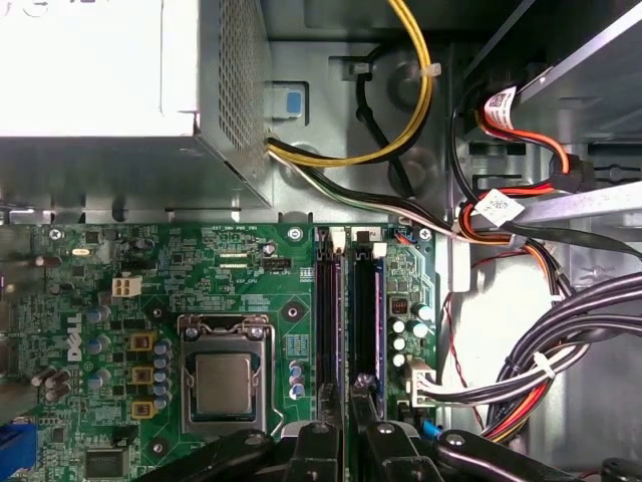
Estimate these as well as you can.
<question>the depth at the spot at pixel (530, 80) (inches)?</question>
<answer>About 6.2 inches.</answer>
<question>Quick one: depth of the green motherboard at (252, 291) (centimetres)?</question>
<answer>About 22.1 centimetres.</answer>
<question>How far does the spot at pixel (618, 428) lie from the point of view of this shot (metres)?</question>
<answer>About 0.241 metres.</answer>
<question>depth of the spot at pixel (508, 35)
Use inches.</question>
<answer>About 6.9 inches.</answer>
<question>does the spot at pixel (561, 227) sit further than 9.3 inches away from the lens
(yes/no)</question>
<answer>No.</answer>
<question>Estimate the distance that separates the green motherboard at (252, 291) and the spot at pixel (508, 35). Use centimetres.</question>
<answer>About 17.6 centimetres.</answer>
